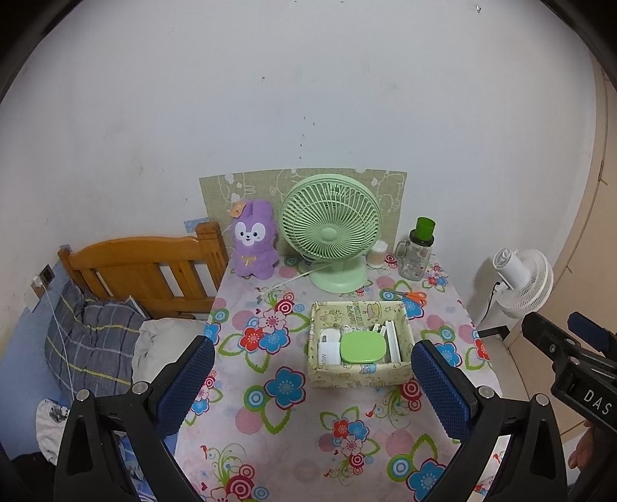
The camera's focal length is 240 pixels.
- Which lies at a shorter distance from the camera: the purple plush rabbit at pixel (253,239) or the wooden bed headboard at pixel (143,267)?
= purple plush rabbit
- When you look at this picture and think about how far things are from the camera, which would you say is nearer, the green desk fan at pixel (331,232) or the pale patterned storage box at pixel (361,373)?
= pale patterned storage box
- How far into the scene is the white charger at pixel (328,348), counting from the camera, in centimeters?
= 45.7
